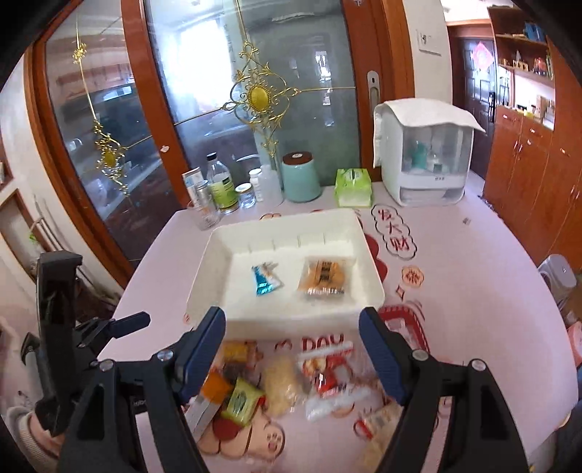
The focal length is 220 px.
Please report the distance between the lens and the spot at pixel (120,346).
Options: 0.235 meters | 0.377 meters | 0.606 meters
0.377 meters
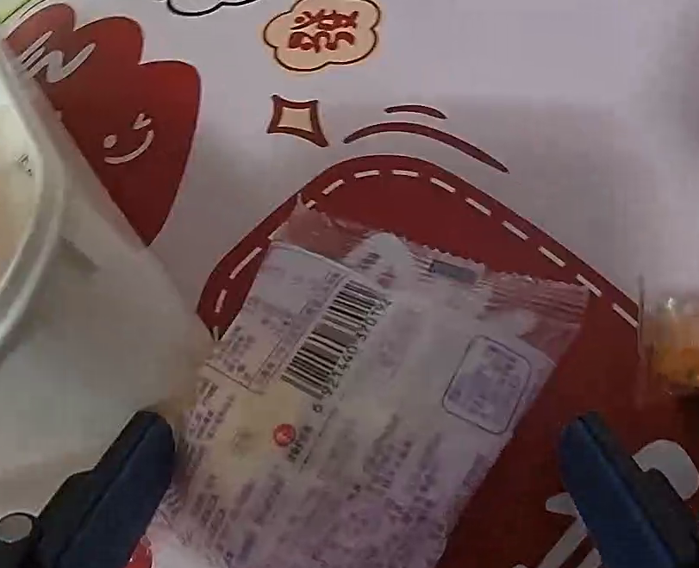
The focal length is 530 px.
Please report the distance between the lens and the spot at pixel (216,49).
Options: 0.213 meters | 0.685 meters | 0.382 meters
0.213 meters
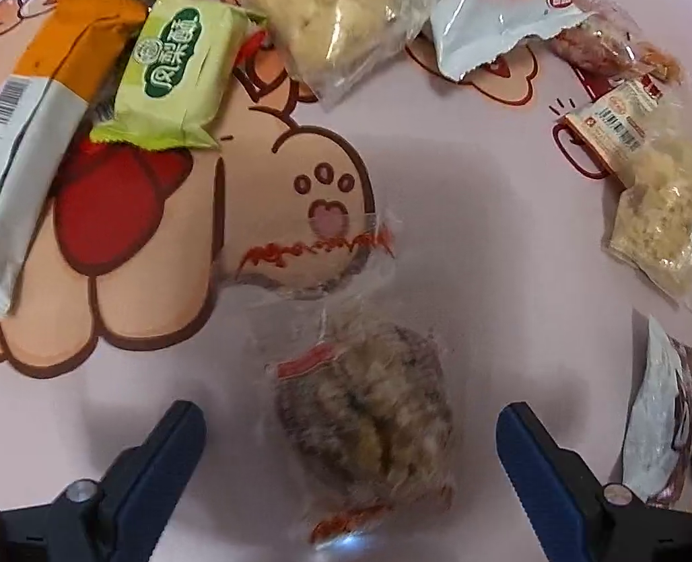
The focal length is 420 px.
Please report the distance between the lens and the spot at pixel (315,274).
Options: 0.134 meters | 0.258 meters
0.134 meters
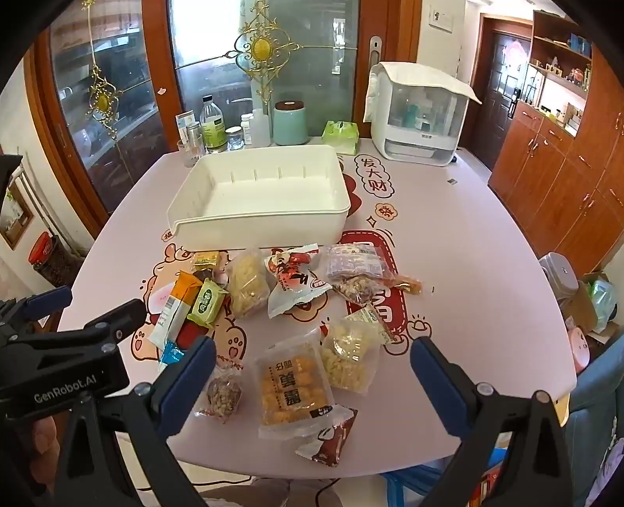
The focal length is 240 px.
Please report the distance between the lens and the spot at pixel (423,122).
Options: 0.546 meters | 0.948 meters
0.546 meters
